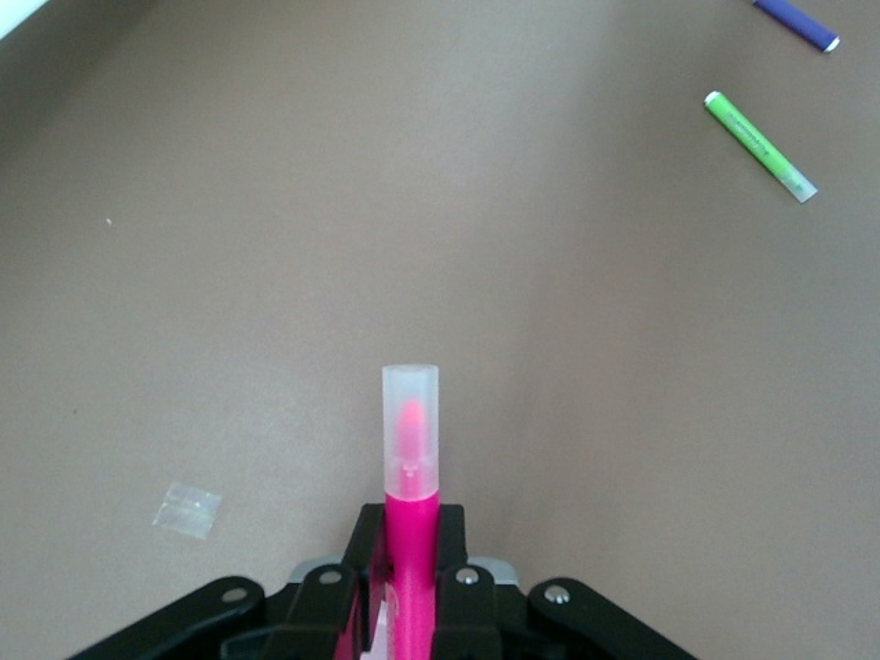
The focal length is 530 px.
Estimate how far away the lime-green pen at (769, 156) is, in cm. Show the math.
Real size ≈ 13.0 cm
Edge pixels: (708, 95), (810, 197)
Apparent size = √((810 − 708)² + (197 − 95)²) = 144 px
Depth = focal length × real size / apparent size = 530 × 13.0 / 144 = 47.8 cm
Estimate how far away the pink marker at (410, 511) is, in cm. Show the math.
Real size ≈ 1.4 cm
Edge pixels: (385, 512), (437, 511)
Apparent size = √((437 − 385)² + (512 − 511)²) = 52 px
Depth = focal length × real size / apparent size = 530 × 1.4 / 52 = 14.3 cm
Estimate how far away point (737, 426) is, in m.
0.39
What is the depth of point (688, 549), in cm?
34.8
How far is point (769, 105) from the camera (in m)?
0.51
